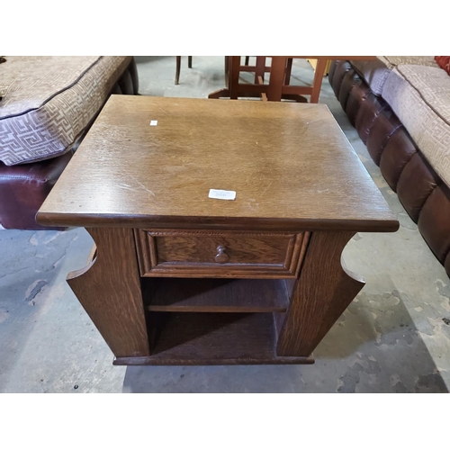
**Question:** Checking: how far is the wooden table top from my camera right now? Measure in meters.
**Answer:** Close to 0.880 m.

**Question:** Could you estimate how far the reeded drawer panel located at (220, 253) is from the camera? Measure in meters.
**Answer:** Close to 0.801 m.

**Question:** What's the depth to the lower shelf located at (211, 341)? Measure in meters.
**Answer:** Roughly 1.046 m.

